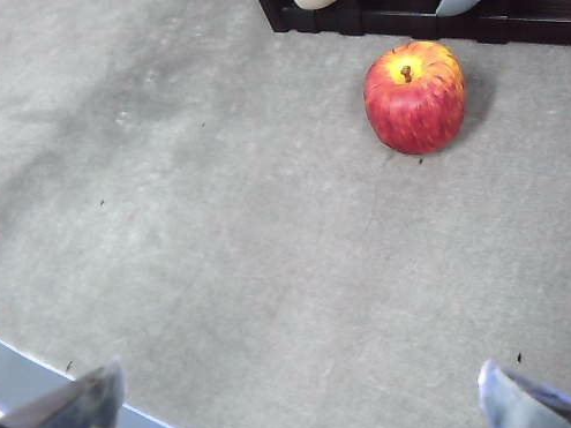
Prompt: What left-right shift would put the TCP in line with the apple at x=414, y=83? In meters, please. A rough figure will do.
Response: right 0.07 meters

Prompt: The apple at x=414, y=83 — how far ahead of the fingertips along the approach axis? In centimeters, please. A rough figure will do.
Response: 26 centimeters

